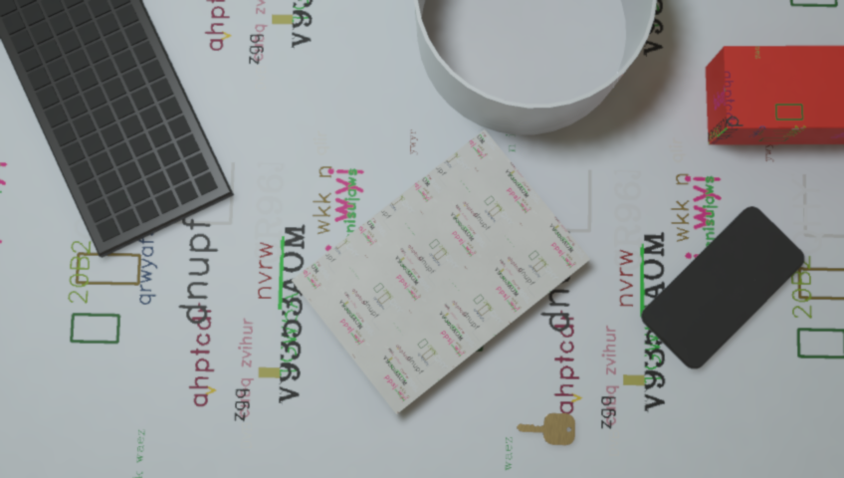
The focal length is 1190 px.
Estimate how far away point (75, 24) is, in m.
1.071
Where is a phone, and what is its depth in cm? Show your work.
Position in the image: (723, 288)
Edge pixels: (665, 345), (780, 230)
Apparent size = √((780 - 665)² + (345 - 230)²) = 163 px
Real size ≈ 14.6 cm
Distance from the camera = focal length × real size / apparent size = 1190 × 14.6 / 163 = 106.6 cm
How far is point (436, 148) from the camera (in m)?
1.075
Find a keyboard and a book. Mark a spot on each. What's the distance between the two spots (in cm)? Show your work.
Keyboard: at (112, 116), depth ≈ 106.1 cm
Book: at (440, 271), depth ≈ 103.8 cm
Offset in the image plane ≈ 32.3 cm
Depth offset = 106.1 - 103.8 = 2.3 cm
Distance = √(offset in the image plane² + depth offset²) = √(32.3² + 2.3²) = 32.4 cm
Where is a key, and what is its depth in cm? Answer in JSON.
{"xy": [553, 428], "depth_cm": 104.0}
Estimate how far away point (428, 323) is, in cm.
103.2
